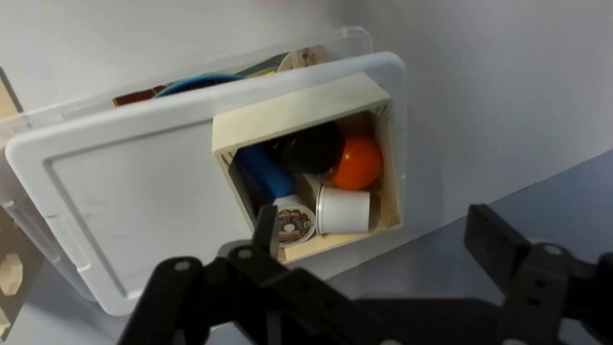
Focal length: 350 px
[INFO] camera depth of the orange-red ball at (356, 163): 0.302 m
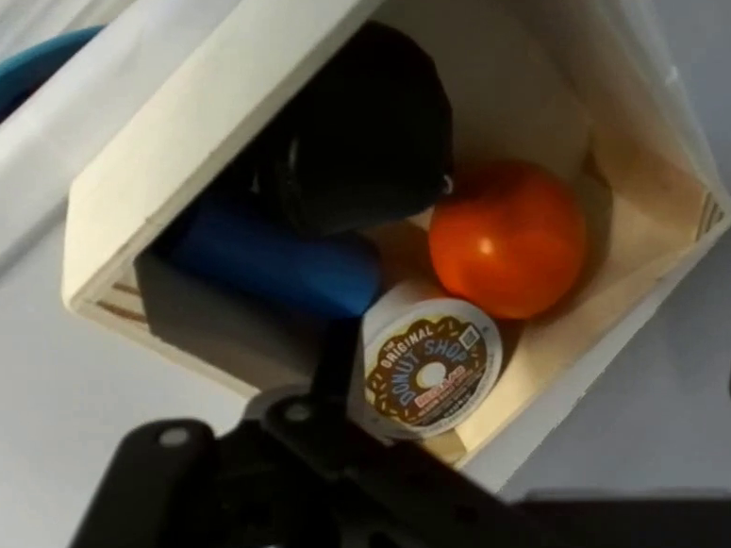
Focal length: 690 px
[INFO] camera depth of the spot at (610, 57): 0.179 m
